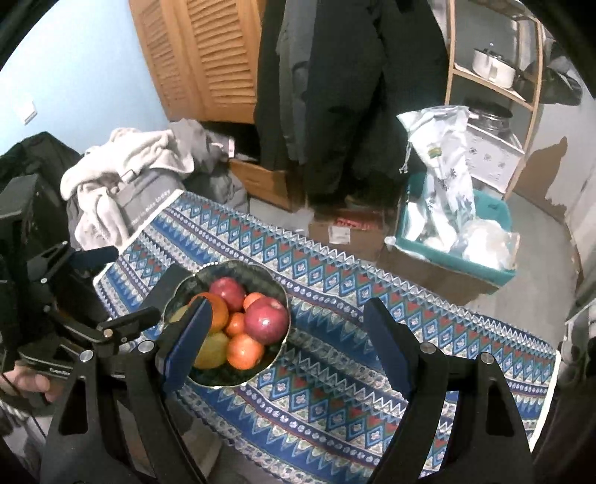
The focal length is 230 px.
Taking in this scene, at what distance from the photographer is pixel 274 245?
0.485 meters

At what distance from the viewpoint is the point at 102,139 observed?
2.505 feet

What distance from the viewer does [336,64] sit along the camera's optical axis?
14.71 inches

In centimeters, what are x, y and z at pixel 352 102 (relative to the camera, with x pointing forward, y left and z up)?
(42.3, -14.0, 30.3)

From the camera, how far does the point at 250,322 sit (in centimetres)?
32.7

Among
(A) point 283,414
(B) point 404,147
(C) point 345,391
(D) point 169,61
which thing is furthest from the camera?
(D) point 169,61

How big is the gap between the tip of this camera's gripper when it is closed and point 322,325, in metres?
0.252

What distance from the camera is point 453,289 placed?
1.644 ft

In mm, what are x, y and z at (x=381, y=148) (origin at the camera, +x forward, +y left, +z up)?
(541, -249, 246)

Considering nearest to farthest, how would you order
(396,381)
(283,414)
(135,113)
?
(396,381) < (283,414) < (135,113)

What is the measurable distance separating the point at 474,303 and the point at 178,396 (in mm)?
959

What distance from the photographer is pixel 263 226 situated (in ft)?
1.670

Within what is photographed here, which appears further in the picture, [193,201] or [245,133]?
[245,133]

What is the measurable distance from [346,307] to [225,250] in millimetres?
295

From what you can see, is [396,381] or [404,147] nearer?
[396,381]

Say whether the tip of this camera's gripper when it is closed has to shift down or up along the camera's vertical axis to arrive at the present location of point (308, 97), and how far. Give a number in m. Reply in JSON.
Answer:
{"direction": "up", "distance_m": 0.366}

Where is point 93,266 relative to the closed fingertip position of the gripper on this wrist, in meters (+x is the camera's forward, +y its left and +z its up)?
(0.043, 0.202, 0.011)

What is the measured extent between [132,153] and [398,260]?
80.2 centimetres

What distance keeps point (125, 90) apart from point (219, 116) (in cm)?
58.6

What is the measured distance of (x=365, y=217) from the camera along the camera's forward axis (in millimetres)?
807

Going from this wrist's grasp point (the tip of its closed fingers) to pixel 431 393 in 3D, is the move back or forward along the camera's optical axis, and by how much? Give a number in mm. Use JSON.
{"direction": "back", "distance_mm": 78}

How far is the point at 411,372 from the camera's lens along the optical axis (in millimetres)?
63

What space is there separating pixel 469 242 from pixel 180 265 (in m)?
0.710

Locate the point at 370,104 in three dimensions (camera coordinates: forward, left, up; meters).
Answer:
(0.445, -0.192, 0.318)

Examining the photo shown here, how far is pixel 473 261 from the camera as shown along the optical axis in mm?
417

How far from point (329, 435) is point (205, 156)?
94.0 centimetres

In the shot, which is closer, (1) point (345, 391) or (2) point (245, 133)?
(1) point (345, 391)
